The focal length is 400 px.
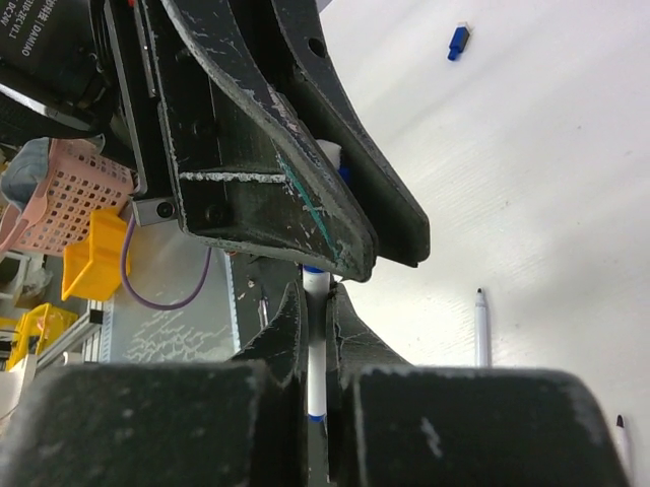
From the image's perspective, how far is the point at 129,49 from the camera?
0.446 feet

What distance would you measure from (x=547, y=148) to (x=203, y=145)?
1.004 ft

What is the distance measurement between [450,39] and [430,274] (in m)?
0.269

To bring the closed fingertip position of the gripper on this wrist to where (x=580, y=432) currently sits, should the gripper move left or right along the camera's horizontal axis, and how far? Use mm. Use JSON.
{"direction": "right", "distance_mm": 22}

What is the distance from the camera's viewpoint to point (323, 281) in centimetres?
12.3

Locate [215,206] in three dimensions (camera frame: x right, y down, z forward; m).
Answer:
(-0.039, -0.014, 0.143)

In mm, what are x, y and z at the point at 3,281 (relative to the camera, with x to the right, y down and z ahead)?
(-3405, 390, 4156)

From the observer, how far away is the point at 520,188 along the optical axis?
0.338 meters

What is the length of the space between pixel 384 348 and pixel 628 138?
12.58 inches

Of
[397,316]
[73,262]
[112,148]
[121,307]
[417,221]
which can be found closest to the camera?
[417,221]

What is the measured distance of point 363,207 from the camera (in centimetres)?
11.4

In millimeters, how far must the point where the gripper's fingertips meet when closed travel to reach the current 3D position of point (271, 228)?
37

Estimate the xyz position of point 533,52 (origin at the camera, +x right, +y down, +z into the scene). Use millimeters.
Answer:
(196, -181, 368)

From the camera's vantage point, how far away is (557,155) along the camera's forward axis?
326 millimetres

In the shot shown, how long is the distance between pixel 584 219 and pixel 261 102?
0.949 ft

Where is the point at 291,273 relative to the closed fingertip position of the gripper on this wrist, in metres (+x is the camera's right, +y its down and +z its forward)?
(-0.038, 0.018, 0.329)

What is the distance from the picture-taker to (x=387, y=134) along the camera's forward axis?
0.455 m

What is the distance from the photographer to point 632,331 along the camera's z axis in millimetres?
260

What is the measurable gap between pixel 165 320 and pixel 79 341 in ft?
1.027

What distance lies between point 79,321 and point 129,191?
291mm

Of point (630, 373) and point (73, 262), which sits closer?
point (630, 373)

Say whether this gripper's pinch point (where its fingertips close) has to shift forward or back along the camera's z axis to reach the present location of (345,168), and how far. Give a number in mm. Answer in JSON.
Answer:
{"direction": "back", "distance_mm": 36}

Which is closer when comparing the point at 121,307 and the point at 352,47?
the point at 352,47

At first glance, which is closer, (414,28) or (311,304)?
(311,304)

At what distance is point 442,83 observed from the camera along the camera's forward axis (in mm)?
426

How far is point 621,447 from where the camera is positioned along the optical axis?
0.245m

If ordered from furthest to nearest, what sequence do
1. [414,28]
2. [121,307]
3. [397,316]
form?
[121,307], [414,28], [397,316]
